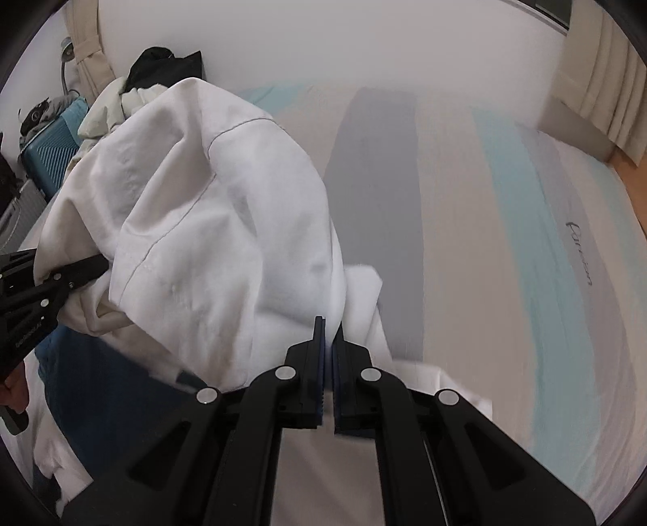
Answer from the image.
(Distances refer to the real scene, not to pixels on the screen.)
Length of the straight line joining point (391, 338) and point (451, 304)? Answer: about 7.8 cm
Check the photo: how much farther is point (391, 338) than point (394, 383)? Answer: about 15.0 cm
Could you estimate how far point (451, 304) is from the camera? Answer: about 24.2 cm
